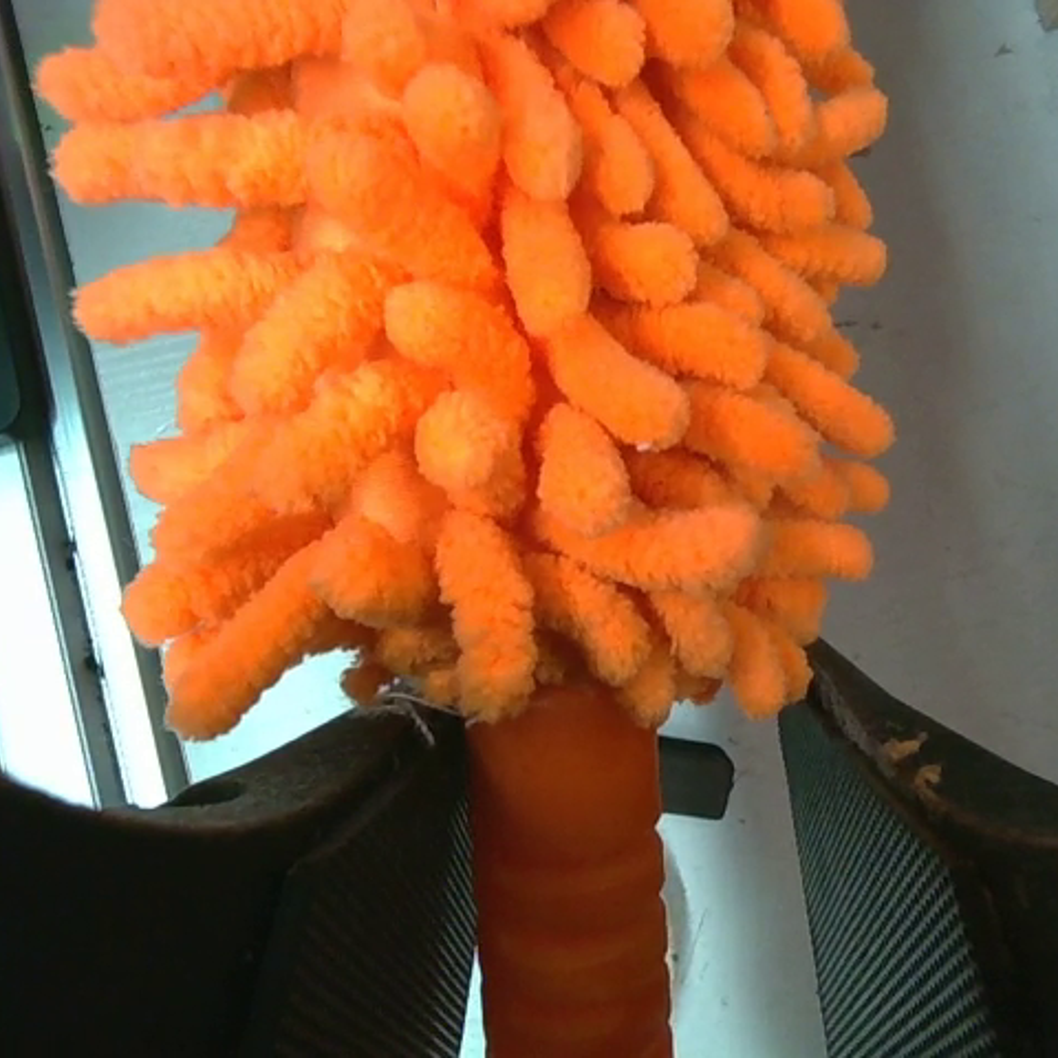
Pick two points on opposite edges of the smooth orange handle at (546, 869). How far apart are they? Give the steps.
Actual size ≈ 2.5 cm
Edge pixels: (476, 872), (665, 864)
Apparent size = √((665 − 476)² + (872 − 864)²) = 189 px
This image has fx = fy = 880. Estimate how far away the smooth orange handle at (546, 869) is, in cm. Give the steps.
Distance from the camera = focal length × actual size ÷ apparent size = 880 × 2.5 ÷ 189 = 11.6 cm
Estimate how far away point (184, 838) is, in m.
0.05
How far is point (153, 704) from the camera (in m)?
0.24
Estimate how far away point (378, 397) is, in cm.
8.8
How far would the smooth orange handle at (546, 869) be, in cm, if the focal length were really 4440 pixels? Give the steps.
Distance from the camera = focal length × actual size ÷ apparent size = 4440 × 2.5 ÷ 189 = 58.7 cm
